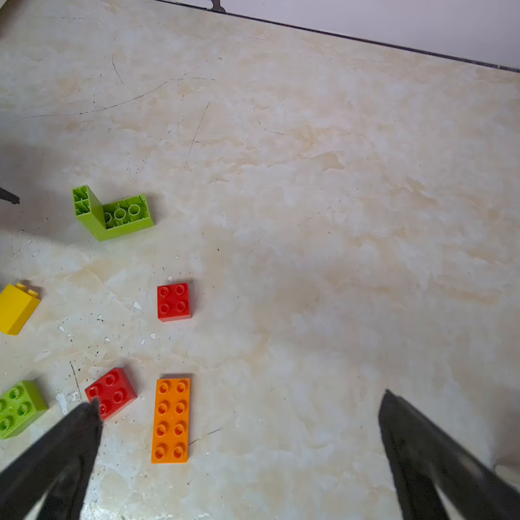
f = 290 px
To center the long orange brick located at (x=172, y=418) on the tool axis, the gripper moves 2.5 inches left and 6.3 inches down.
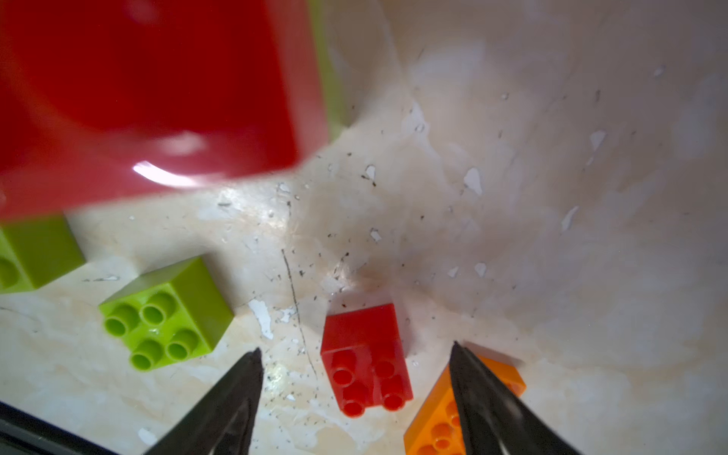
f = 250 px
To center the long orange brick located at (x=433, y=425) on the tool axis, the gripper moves 1.5 inches right and 2.0 inches down.
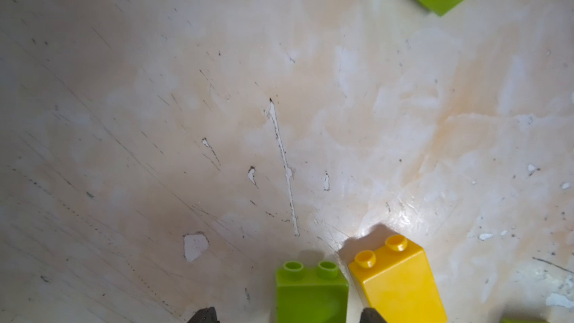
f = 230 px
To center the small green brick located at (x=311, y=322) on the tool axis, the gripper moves 0.5 inches right and 0.1 inches down.
